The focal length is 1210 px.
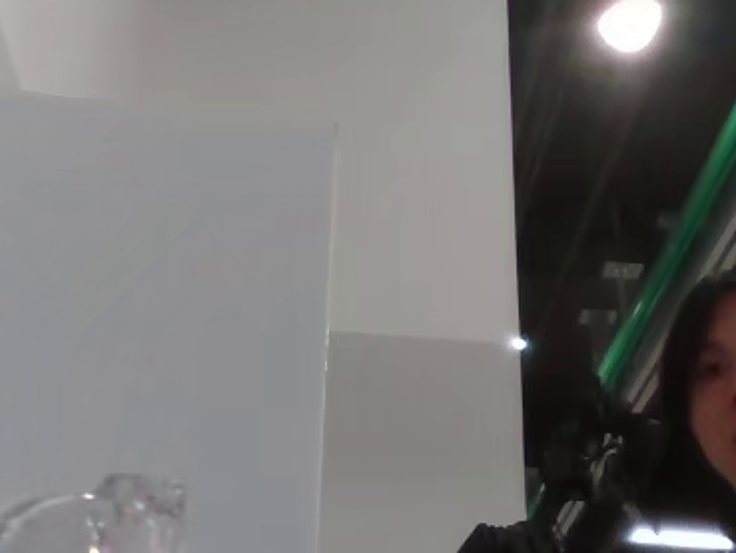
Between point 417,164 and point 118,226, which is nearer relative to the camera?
point 118,226

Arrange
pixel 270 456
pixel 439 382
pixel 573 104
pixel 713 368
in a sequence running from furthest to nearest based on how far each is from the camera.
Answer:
pixel 573 104, pixel 439 382, pixel 713 368, pixel 270 456

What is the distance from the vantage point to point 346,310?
217.5cm

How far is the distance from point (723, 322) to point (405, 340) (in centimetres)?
103.3

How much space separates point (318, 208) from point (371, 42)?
1585 millimetres

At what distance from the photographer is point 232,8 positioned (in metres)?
2.539

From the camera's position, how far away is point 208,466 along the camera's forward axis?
87.2 centimetres

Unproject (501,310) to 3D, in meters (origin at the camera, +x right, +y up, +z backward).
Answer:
(0.244, -0.063, -2.237)

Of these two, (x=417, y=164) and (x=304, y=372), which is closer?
(x=304, y=372)

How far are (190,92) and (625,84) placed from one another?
2.527 m

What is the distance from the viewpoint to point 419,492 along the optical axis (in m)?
2.007

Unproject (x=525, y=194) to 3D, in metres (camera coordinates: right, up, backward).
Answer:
(0.662, 0.344, -5.172)

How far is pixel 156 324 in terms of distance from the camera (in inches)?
36.84

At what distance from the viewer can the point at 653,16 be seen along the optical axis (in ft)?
12.958

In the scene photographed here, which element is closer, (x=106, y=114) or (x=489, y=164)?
(x=106, y=114)

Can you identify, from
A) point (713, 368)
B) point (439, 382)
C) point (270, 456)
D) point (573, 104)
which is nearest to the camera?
point (270, 456)

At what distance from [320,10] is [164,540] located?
190.1cm

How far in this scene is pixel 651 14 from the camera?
3.946m

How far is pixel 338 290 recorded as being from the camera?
219.8cm

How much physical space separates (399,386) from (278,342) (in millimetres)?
1183

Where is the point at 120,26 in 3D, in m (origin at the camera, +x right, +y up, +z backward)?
(-0.472, 0.477, -2.328)

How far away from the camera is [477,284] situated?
2.261m

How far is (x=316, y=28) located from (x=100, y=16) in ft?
1.807
